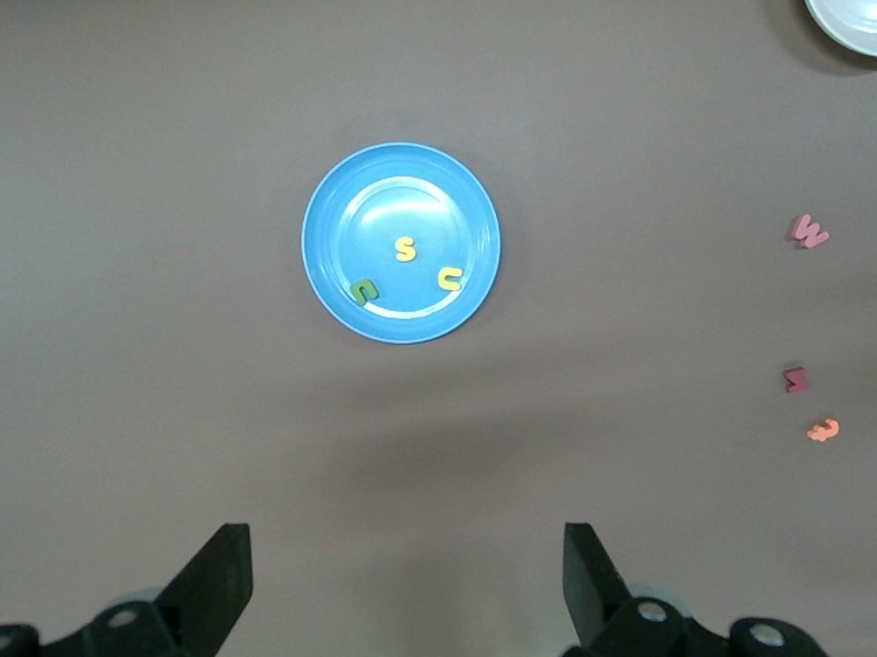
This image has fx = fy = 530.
1. I'd like to know the width of the blue plate. Measure in inches. Answer in JSON.
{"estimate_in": 8}
2. Camera-to-blue plate range? Measure in inches. Answer in JSON.
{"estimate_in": 21}
